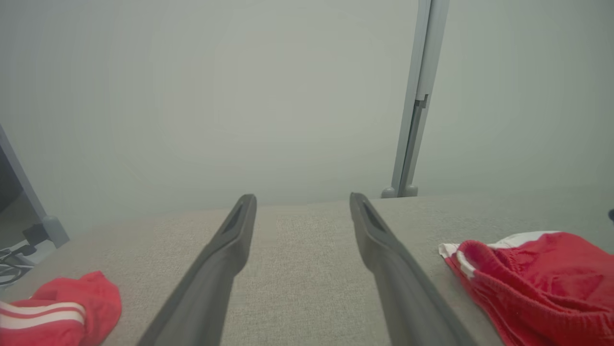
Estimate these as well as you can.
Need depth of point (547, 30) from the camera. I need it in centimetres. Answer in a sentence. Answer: The distance from the camera to point (547, 30) is 55.6cm.
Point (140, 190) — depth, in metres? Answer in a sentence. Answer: The estimated depth of point (140, 190) from the camera is 0.609m.
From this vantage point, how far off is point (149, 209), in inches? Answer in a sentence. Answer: The estimated depth of point (149, 209) from the camera is 25.0in.
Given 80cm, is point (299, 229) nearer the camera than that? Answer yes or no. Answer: yes
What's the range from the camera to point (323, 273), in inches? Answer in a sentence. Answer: The distance from the camera to point (323, 273) is 9.8in.
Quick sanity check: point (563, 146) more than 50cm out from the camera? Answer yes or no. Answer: yes
